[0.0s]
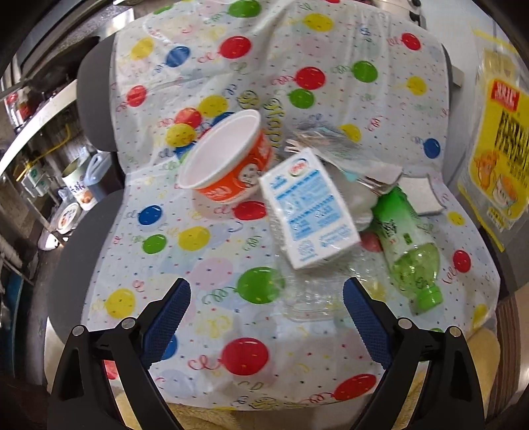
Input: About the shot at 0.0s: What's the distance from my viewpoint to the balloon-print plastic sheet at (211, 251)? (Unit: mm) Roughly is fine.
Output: 248
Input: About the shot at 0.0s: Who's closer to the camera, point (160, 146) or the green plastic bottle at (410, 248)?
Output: green plastic bottle at (410, 248)
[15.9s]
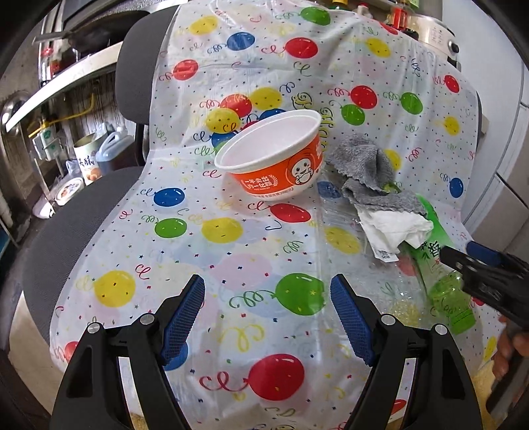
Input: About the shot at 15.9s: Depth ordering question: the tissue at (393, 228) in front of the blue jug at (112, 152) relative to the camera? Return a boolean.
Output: True
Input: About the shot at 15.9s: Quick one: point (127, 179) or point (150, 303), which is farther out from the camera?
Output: point (127, 179)
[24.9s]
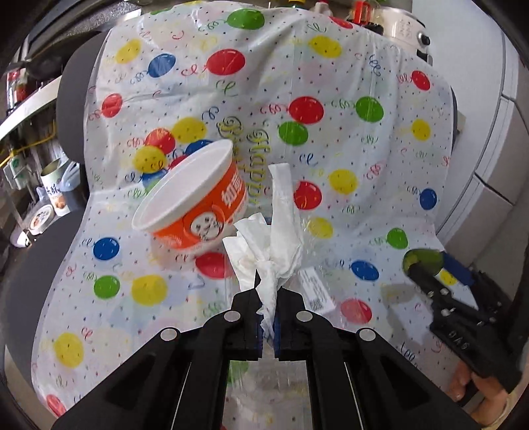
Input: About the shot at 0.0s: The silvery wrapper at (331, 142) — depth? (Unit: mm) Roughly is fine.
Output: 235
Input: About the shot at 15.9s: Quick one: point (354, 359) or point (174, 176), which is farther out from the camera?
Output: point (174, 176)
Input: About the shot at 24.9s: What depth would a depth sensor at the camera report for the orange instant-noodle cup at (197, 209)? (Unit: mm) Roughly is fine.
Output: 170
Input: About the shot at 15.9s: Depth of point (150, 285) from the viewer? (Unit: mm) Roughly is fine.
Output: 171
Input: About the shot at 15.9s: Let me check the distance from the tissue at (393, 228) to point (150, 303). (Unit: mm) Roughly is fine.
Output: 264
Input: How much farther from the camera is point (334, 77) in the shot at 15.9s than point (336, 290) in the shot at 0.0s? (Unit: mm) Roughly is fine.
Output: 40
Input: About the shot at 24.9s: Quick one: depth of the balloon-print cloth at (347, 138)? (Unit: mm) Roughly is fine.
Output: 269
